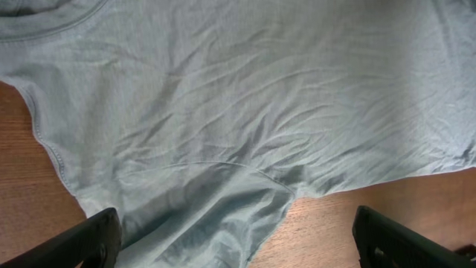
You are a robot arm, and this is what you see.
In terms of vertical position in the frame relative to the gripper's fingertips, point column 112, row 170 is further up.
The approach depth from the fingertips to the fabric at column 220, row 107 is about 15.1 cm.
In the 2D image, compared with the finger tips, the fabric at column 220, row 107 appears higher.
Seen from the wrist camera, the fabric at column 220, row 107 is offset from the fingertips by 1.7 cm left.
